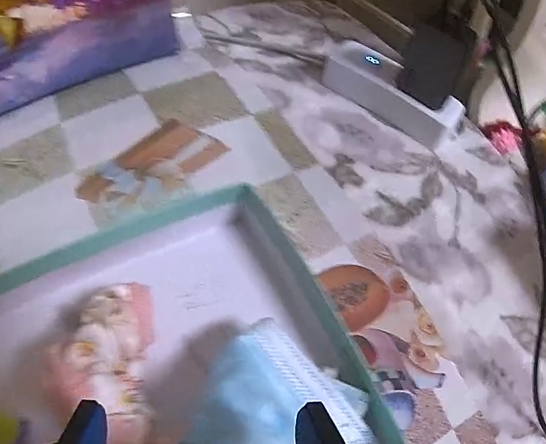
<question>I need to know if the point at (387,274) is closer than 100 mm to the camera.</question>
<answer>Nope.</answer>
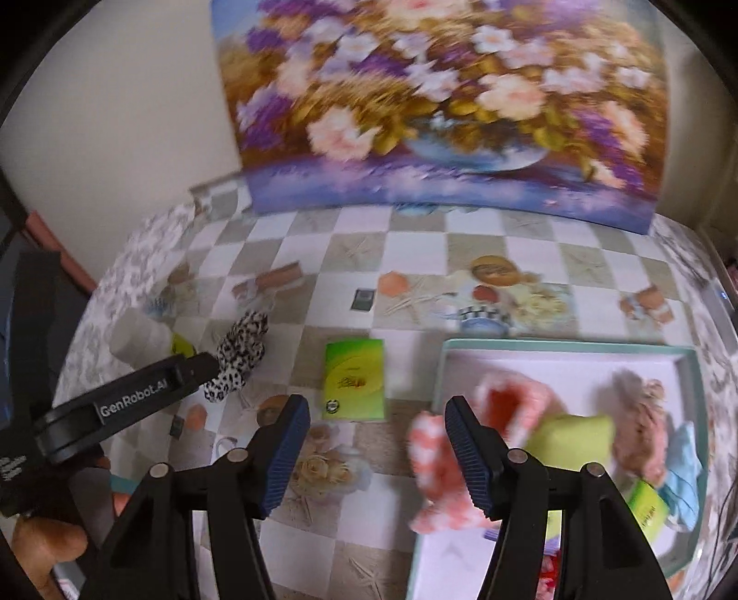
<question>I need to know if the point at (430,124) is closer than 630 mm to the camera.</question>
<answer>Yep.</answer>
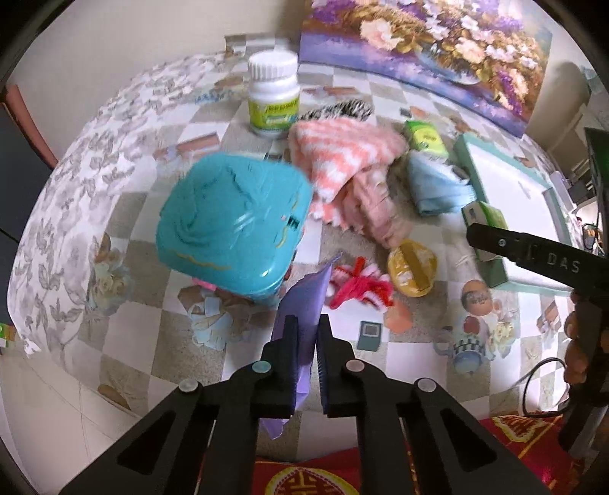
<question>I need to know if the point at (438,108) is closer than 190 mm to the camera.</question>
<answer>Nope.</answer>
